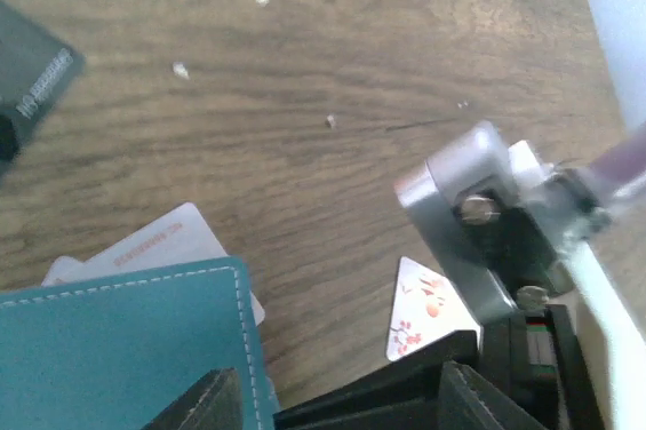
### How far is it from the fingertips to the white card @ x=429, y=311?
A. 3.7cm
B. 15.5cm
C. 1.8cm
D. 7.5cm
B

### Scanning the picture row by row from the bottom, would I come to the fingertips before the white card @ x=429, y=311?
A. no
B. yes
B

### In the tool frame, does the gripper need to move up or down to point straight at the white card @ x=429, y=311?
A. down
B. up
A

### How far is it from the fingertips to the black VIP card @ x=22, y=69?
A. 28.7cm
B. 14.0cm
B

